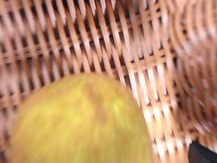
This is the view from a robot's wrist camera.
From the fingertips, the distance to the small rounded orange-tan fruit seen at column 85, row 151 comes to 3.4 cm.
